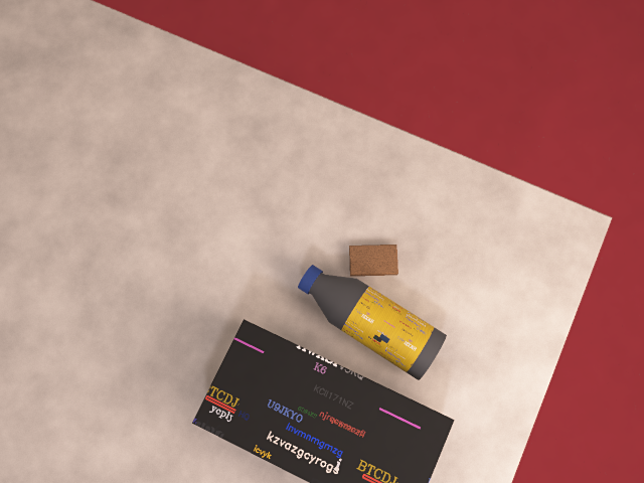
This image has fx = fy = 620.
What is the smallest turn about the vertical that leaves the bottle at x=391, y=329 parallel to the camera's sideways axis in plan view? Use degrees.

33 deg

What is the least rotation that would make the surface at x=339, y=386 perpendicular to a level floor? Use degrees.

90 deg

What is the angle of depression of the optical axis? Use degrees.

76 deg

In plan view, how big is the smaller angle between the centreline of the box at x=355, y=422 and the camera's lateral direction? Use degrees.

25 deg

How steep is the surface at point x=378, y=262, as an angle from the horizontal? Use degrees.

0 deg

